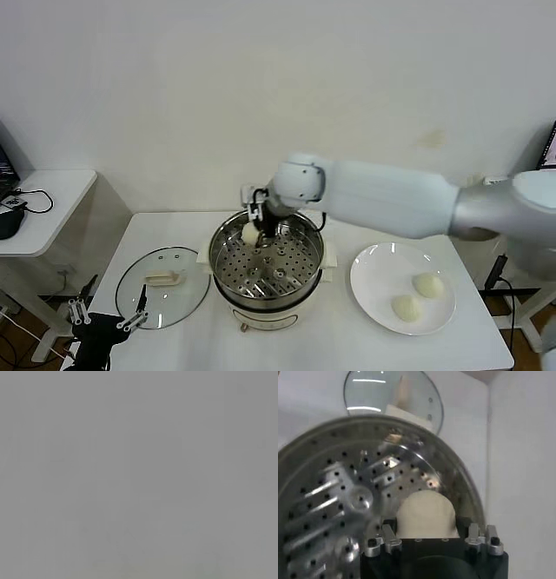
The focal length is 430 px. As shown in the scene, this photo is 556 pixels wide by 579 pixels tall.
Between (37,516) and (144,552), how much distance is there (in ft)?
0.62

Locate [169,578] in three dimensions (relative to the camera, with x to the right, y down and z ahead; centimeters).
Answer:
(5.2, 17.4, 71.9)

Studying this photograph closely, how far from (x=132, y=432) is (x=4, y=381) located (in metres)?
0.22

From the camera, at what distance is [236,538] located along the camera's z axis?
0.69 m

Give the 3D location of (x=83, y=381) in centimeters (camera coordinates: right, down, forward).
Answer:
(-8.5, -14.7, 71.3)

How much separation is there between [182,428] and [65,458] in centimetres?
19.9

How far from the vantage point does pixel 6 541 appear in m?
0.77

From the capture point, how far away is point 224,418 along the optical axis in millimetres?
677

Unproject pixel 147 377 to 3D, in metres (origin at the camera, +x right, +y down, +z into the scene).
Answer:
(0.014, -0.151, 0.693)

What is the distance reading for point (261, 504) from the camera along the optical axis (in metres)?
0.68

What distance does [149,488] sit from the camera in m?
0.71

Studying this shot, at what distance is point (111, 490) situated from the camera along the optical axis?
0.72 metres

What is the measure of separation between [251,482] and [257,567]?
5.62 inches

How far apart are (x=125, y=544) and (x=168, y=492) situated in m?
0.11

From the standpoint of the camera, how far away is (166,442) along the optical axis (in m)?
0.70

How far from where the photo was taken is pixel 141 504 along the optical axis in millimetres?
715

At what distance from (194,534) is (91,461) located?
0.678 ft

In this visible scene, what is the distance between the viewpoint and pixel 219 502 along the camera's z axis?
69.2 centimetres
